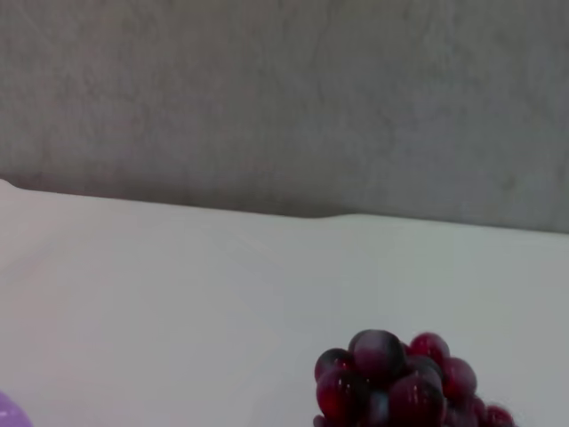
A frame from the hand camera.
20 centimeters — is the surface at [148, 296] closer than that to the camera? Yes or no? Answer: No.
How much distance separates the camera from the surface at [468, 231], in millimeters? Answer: 510 millimeters.
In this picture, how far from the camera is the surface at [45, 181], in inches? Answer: 24.5 inches.
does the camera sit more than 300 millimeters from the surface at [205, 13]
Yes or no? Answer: Yes.
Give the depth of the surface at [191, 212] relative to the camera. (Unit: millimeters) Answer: 549 millimeters.
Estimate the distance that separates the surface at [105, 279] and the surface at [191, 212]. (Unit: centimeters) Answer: 13.8 centimeters.
